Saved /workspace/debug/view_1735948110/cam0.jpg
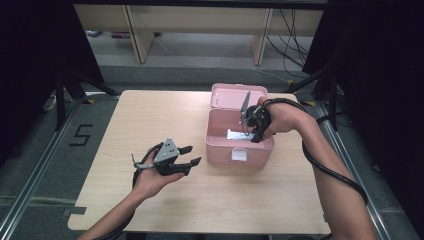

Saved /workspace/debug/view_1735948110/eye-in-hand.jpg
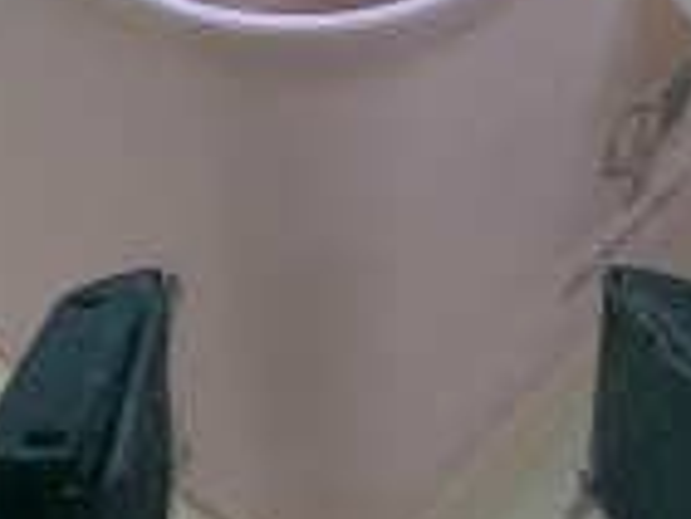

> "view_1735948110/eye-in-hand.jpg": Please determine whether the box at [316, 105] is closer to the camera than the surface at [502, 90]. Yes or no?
yes
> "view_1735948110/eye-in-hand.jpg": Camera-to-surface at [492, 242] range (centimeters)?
18.9 centimeters
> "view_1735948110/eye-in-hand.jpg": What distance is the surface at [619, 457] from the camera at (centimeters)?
9.7 centimeters
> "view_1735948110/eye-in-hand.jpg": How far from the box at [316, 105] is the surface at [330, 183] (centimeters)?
1.4 centimeters
